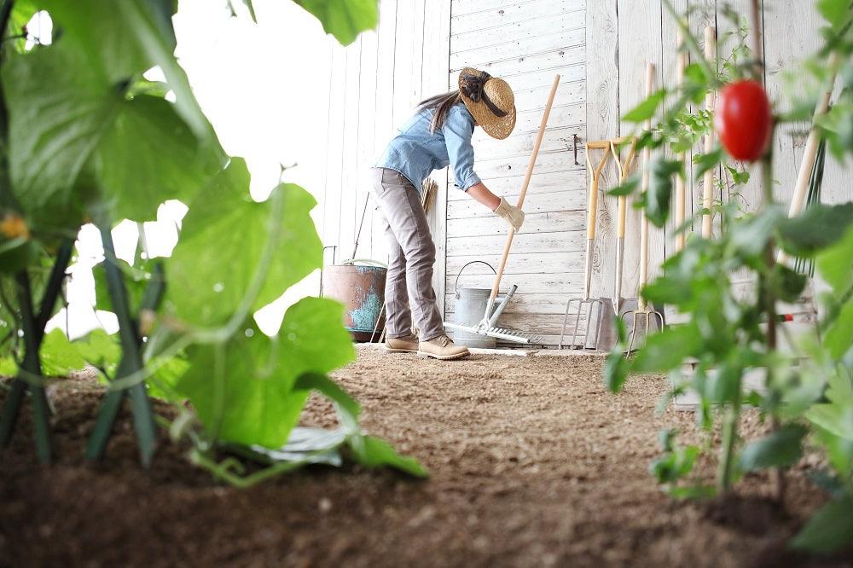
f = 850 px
Q1. What distance is the metal watering can from the camera at in metres?
A1. Roughly 4.61 m from the viewpoint.

Q2. Tell me the distance from the viewpoint to the teal painted pot. Answer in metres.
A2. The teal painted pot sits about 4.80 m away.

Q3. Measure the straight-line distance from the teal painted pot at (358, 297) to the metal watering can at (476, 310). Answer in metres.
A3. Roughly 0.69 m.

